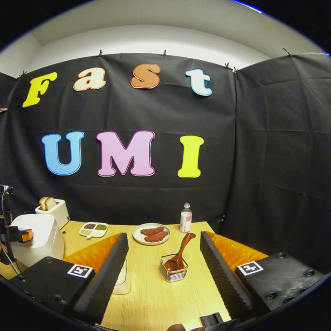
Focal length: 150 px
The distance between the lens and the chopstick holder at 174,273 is 35 cm.
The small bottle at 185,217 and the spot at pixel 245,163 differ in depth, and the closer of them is the small bottle at 185,217.
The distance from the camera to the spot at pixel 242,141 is 94 cm.
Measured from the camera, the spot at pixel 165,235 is 67 cm away.
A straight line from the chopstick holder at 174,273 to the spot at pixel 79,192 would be 79 cm long.
